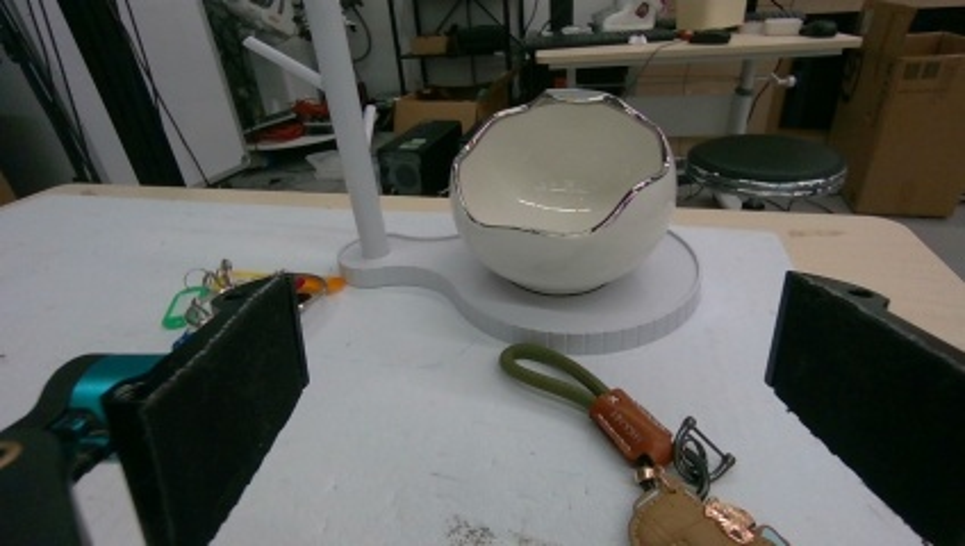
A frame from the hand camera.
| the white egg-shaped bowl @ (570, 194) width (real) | 12.8 centimetres |
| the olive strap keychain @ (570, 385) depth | 24.4 centimetres |
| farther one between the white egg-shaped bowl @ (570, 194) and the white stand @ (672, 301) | the white egg-shaped bowl |
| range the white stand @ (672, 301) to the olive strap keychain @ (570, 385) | 9.6 centimetres |
